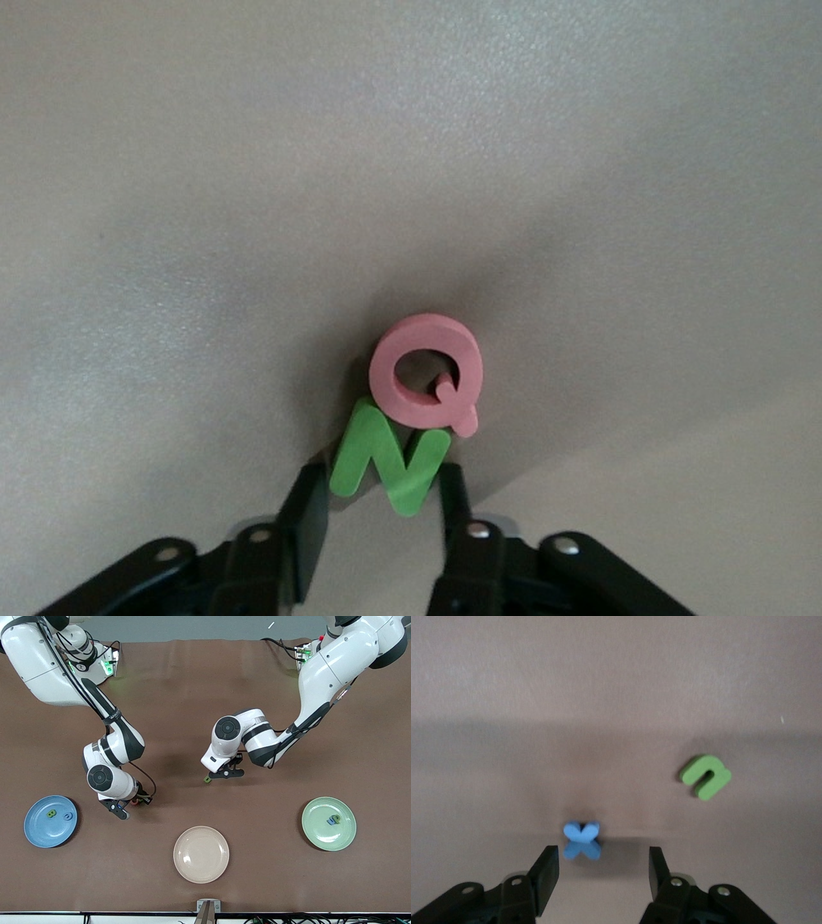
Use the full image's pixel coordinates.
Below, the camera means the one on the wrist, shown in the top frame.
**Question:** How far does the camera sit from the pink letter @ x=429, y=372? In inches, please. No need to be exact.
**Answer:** 6 inches

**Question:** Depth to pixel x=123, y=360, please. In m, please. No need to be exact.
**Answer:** 0.15 metres

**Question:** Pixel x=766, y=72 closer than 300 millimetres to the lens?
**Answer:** yes

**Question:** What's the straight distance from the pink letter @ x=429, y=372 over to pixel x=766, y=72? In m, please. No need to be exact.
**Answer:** 0.12 metres

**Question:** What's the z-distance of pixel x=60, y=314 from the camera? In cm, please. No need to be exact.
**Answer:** 14 centimetres

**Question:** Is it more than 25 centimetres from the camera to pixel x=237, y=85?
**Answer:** no

